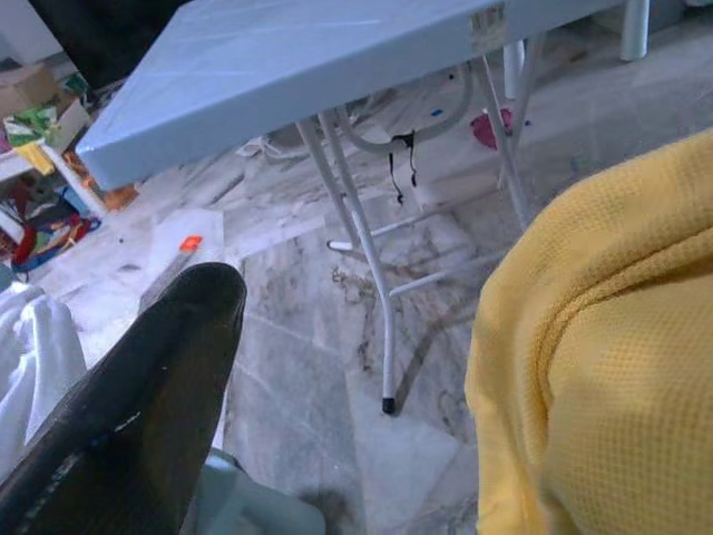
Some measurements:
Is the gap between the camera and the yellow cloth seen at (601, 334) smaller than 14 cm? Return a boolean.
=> true
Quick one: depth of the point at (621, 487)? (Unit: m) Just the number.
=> 0.063
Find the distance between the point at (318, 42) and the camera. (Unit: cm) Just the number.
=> 43.6
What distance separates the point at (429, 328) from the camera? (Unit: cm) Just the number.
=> 99.4
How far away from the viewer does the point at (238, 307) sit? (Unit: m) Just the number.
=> 0.096
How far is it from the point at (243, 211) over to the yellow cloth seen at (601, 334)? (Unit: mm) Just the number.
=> 1544
